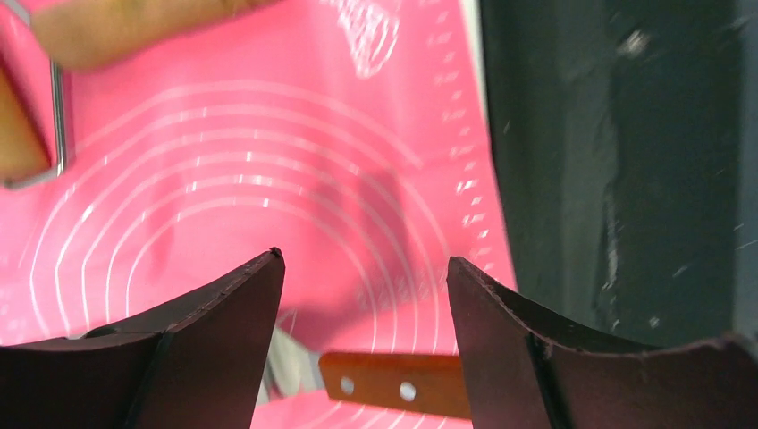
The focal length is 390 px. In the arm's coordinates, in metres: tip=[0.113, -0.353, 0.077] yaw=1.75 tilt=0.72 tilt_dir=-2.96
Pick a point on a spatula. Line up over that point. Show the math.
Spatula: pixel (411, 383)
Spot straight below the gripper: (368, 230)
Error right in the image ≈ 0.020 m
Error up in the image ≈ -0.050 m
Image right, in the arm's axes = (cos(yaw), sin(yaw)) = (cos(1.75), sin(1.75)) = (-0.178, 0.984)
Image up, in the arm's axes = (-sin(yaw), cos(yaw)) = (-0.984, -0.178)
Move = error right · image right + error up · image up = 0.020 · (-0.178, 0.984) + (-0.050) · (-0.984, -0.178) = (0.046, 0.029) m
Target = tip + move = (0.113, -0.353) + (0.046, 0.029) = (0.159, -0.324) m
Distance to move = √(0.046² + 0.029²) = 0.054 m
Lined up already (within 0.02 m)? 0.054 ≥ 0.02, so no
